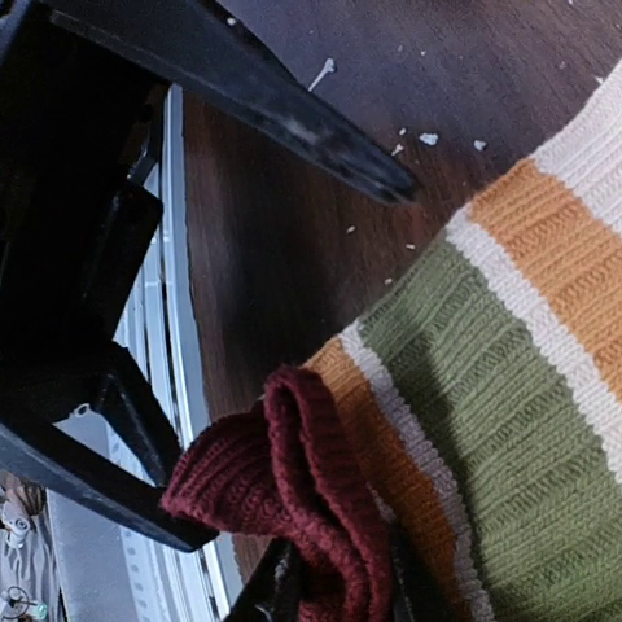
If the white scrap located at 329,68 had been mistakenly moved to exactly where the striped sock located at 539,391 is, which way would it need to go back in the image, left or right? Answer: left
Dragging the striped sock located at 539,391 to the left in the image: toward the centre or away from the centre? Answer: toward the centre
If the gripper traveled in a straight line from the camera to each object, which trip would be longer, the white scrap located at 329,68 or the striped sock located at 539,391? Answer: the white scrap
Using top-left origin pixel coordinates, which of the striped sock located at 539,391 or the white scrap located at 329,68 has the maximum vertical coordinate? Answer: the striped sock
